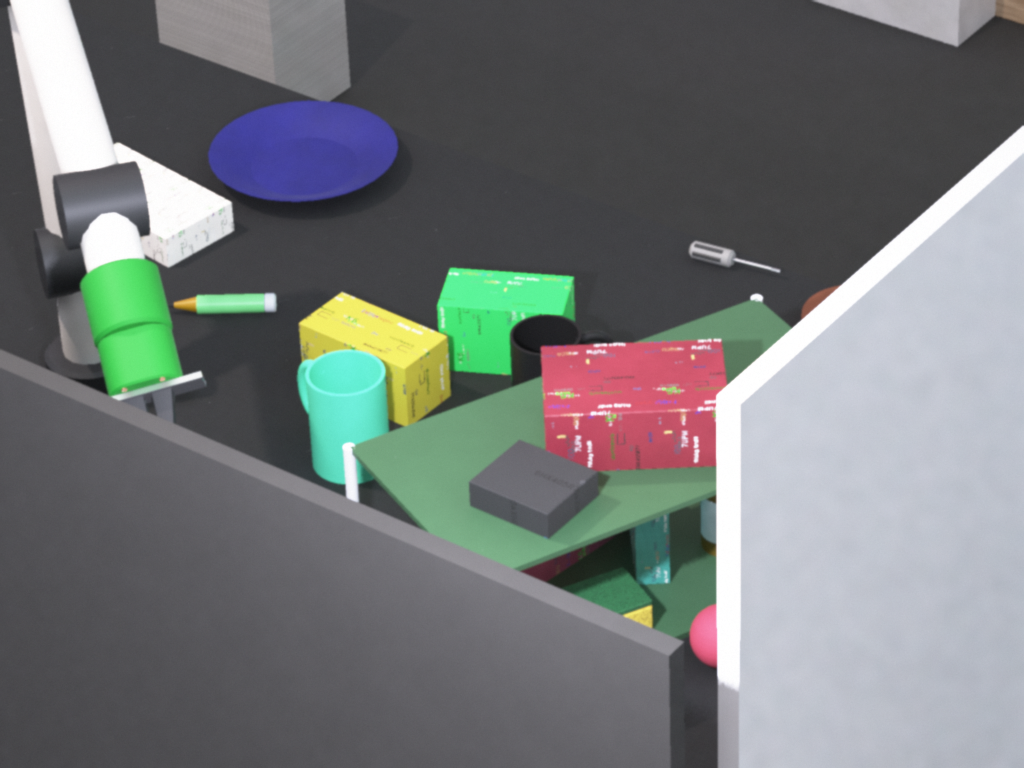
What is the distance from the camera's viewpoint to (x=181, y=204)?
12.646 ft

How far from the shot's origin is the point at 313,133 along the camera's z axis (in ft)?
13.179

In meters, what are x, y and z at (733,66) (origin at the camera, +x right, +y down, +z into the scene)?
(0.348, -0.499, 5.862)

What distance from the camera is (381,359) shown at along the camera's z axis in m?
3.558

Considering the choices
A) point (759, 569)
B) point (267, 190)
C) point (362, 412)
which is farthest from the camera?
point (267, 190)

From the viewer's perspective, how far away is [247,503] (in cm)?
302.7

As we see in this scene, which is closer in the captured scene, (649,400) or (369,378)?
(649,400)

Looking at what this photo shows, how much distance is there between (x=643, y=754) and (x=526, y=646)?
12.4cm

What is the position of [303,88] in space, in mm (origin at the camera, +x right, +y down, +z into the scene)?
(-321, -455, 5742)

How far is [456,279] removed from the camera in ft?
11.975

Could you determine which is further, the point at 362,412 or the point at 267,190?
the point at 267,190

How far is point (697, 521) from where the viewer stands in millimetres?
3440

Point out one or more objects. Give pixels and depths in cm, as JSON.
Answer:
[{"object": "mug", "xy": [343, 407], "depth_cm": 346.2}]

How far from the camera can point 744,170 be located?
561.4cm

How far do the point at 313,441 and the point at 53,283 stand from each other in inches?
11.61

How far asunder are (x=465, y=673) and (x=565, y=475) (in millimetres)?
305

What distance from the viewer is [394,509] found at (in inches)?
137.00

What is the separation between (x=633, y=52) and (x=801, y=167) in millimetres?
430
